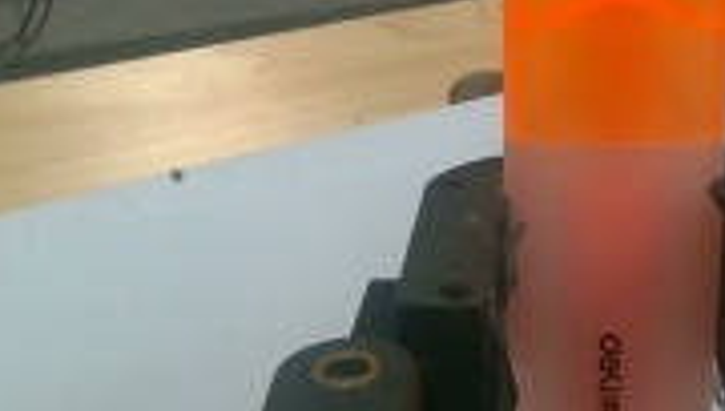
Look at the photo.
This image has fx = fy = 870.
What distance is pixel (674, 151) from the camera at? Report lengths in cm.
8.8 centimetres
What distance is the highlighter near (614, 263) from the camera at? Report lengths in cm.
8.9 centimetres
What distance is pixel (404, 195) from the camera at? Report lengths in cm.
32.4 centimetres
